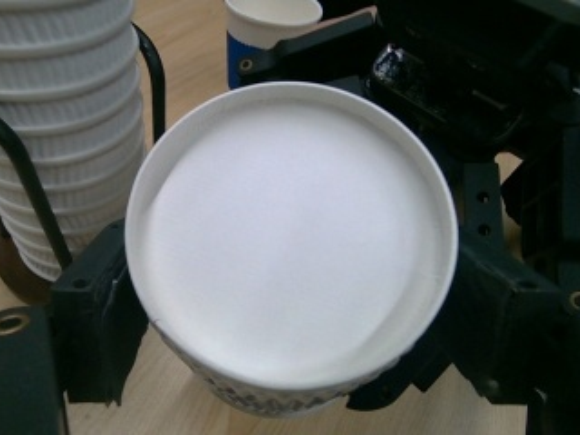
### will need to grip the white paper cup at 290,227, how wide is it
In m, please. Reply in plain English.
The white paper cup at 290,227 measures 0.057 meters across.

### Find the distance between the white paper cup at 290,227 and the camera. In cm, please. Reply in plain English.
The distance from the camera to the white paper cup at 290,227 is 7.2 centimeters.

